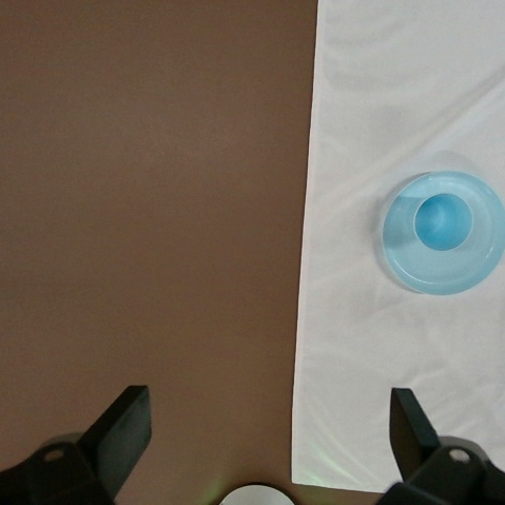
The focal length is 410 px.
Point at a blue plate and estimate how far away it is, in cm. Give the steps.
Position in the image: (445, 225)
Edge pixels: (444, 172), (444, 294)
Apparent span = 294 − 172 = 122 px
Real span ≈ 18.3 cm
Depth = focal length × real span ÷ apparent span = 410 × 18.3 ÷ 122 = 61.5 cm
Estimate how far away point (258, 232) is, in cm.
61.5
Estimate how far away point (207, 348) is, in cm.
64.9
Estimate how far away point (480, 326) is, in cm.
63.4
